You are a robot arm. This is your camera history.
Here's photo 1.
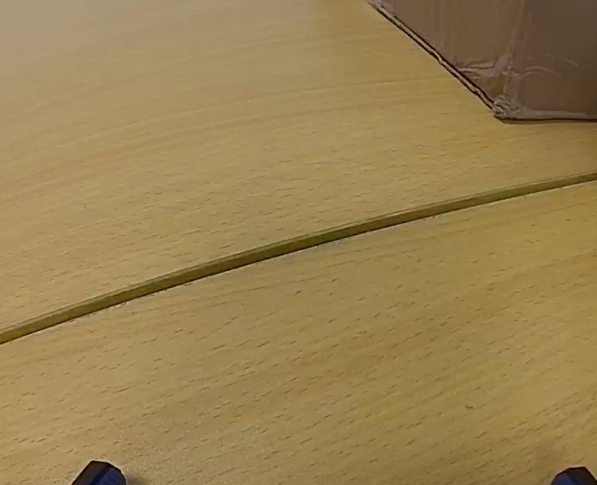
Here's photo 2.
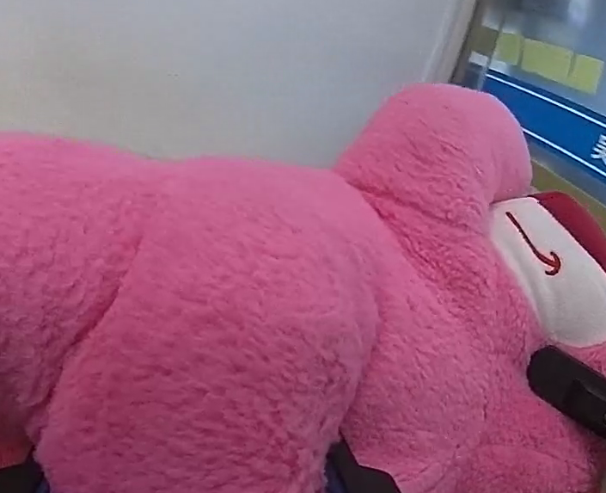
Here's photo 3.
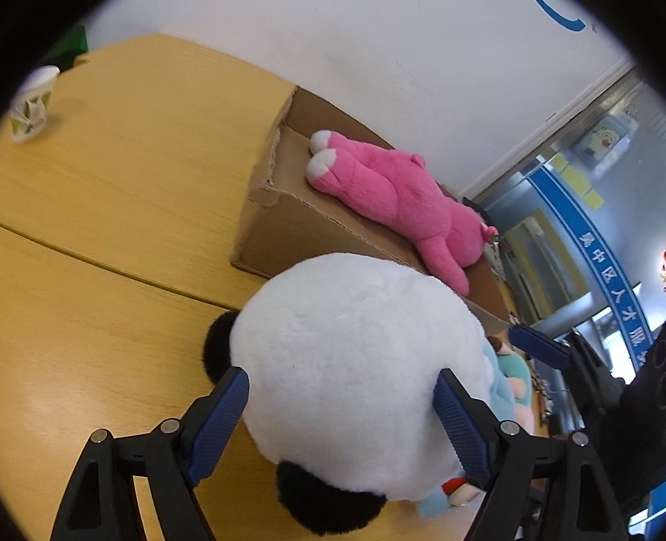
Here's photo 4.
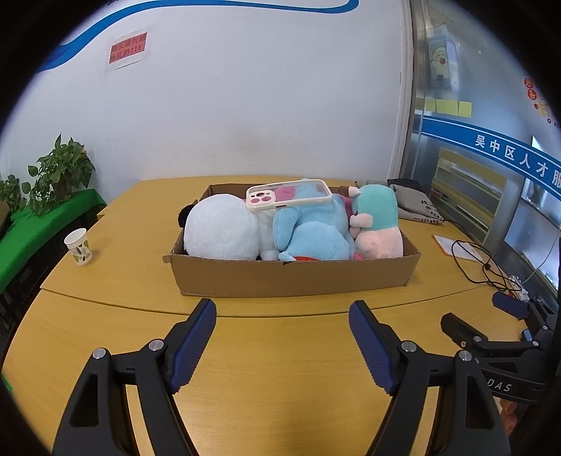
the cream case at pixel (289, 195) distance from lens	35.8 cm
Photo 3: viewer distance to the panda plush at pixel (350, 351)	10.7 cm
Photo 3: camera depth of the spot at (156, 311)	15.5 cm
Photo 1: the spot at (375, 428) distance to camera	11.6 cm
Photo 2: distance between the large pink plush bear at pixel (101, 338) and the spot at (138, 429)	2.0 cm
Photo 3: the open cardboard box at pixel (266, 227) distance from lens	18.6 cm
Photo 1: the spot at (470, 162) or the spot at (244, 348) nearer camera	the spot at (244, 348)
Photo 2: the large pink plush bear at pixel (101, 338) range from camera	9.9 cm
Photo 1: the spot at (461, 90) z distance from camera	23.0 cm
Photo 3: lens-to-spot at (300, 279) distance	13.4 cm
